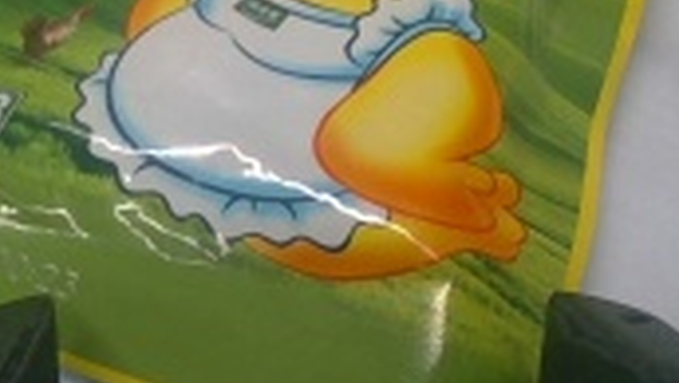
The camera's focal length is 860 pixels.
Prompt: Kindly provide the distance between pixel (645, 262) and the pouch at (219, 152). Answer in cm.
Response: 6.2 centimeters

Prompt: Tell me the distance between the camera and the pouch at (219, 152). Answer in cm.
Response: 10.9 centimeters

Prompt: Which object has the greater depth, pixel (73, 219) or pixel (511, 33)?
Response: pixel (511, 33)

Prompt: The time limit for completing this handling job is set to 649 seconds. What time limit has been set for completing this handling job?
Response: 649 seconds

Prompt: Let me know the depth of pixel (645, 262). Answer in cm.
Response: 12.6 centimeters

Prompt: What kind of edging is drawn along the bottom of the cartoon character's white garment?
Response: A wavy, frilled edge

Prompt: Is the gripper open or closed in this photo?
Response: The gripper is open, with its two fingers set well apart.

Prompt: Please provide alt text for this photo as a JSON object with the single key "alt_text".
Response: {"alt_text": "Close-up of a shiny green package with a yellow border, printed with part of an orange-yellow cartoon character in a white frilled garment, with dark gripper fingers at the lower corners."}

